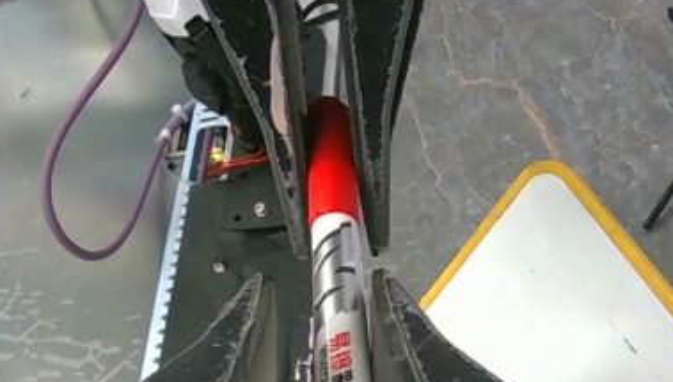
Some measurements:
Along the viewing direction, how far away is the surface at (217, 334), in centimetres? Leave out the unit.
10.9

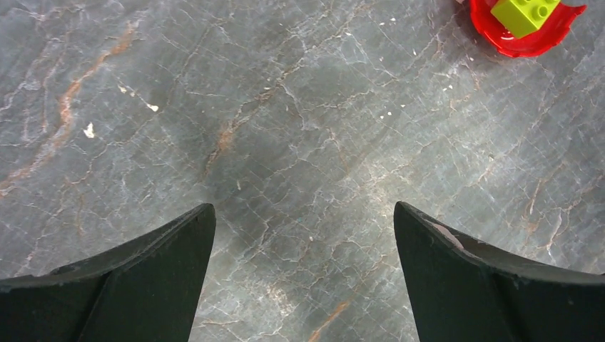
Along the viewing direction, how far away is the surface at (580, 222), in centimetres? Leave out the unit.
29.3

